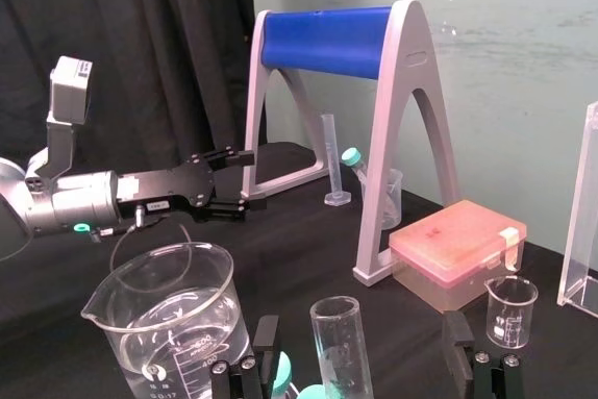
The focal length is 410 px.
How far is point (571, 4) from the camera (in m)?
0.60
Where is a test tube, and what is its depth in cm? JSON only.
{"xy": [339, 197], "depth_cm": 62.1}
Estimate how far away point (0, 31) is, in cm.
99.0
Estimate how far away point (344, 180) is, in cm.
68.9
